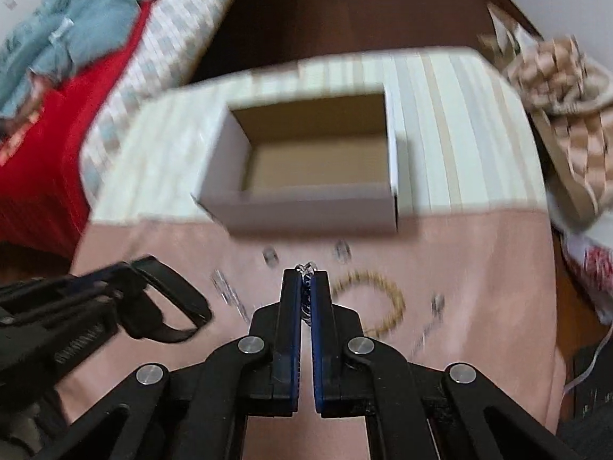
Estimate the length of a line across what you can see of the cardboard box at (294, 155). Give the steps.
Real size ≈ 13.9 cm
Edge pixels: (292, 100), (298, 234)
Apparent size = √((298 - 292)² + (234 - 100)²) = 134 px
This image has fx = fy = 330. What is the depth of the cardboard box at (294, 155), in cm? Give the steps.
Depth = focal length · real size / apparent size = 330 · 13.9 / 134 = 34.2 cm
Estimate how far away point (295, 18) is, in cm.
141.4
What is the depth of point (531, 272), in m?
0.236
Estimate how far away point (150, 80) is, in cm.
57.4
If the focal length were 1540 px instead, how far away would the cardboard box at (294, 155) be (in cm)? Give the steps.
Depth = focal length · real size / apparent size = 1540 · 13.9 / 134 = 159.7 cm
